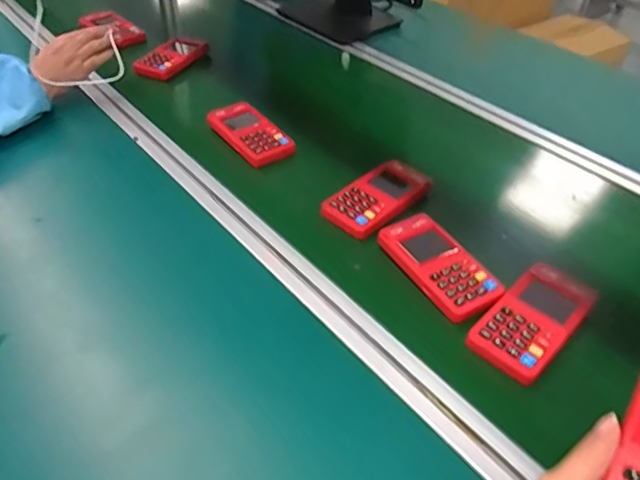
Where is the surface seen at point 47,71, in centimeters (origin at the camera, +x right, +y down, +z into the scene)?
(-40.6, -25.2, 79.9)

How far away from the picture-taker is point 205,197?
705 millimetres

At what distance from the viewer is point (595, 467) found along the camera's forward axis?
33.8cm

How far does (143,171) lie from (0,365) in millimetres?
310

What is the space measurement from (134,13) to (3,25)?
16.00 inches

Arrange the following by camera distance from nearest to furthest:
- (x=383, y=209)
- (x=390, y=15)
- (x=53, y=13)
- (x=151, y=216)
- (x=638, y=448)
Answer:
(x=638, y=448)
(x=383, y=209)
(x=151, y=216)
(x=390, y=15)
(x=53, y=13)

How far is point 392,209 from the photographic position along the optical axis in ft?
2.099

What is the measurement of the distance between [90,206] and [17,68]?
23.8 cm

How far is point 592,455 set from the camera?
34.1 cm

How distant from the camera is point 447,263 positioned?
0.565 metres

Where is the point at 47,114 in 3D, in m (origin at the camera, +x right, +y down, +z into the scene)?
(-0.407, -0.188, 0.802)

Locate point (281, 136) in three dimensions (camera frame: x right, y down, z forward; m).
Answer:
(-0.055, -0.145, 0.755)

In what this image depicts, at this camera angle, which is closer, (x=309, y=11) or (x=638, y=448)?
(x=638, y=448)

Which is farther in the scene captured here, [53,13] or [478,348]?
[53,13]

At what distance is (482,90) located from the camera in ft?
3.581

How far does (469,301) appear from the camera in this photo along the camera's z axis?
53.4cm

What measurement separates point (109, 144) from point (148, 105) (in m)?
0.870

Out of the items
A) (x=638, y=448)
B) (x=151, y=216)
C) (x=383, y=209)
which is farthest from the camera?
(x=151, y=216)

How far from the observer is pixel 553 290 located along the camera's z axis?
53.6cm

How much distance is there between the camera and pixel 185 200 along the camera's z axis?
0.718 meters

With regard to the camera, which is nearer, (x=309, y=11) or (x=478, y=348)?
(x=478, y=348)

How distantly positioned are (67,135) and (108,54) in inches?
5.64

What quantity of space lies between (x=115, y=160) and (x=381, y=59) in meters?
0.575
